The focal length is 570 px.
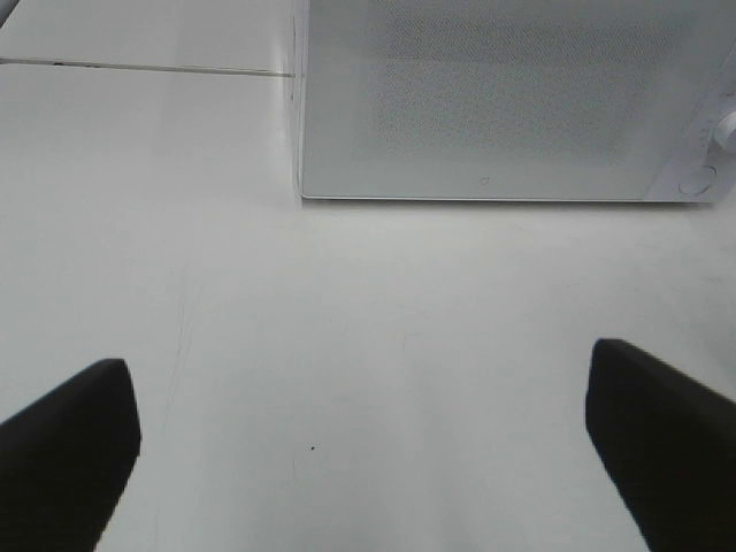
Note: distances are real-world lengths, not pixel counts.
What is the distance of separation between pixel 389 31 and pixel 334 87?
0.062 meters

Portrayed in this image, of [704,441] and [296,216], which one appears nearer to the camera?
[704,441]

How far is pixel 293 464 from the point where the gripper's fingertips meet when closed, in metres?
0.273

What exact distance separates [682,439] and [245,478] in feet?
1.046

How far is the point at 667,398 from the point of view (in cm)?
9.5

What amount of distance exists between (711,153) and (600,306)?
19.2cm

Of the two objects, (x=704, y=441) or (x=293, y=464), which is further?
(x=293, y=464)

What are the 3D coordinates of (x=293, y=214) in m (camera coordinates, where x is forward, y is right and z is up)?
(0.526, -0.067, 0.034)

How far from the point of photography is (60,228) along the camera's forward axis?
0.501 meters

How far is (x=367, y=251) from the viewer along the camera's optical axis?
0.497m

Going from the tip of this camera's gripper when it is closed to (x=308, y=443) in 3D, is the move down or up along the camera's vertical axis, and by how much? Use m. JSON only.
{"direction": "down", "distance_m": 0.096}

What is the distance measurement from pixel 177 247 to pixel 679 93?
0.444m

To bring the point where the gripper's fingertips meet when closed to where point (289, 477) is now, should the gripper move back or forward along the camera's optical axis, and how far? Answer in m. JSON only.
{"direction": "forward", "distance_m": 0.242}

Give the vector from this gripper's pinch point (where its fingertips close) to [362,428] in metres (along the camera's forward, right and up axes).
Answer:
(0.266, -0.002, -0.089)

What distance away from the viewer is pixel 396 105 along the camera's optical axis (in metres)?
0.468

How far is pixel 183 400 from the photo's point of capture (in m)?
0.395

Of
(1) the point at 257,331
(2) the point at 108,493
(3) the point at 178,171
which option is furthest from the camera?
(3) the point at 178,171

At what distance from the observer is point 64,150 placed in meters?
0.575

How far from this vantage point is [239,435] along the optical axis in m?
0.380

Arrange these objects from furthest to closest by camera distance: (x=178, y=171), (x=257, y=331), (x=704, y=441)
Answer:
(x=178, y=171), (x=257, y=331), (x=704, y=441)

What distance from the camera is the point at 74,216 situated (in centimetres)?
51.1

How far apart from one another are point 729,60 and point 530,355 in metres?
0.288

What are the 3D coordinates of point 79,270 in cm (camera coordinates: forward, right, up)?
(46.9, -23.4, -1.6)

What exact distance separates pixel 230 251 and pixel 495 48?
0.892ft

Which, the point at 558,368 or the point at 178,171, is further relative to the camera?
the point at 178,171

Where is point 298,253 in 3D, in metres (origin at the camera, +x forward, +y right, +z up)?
(0.493, -0.059, -0.002)

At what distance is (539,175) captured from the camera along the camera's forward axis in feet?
1.751
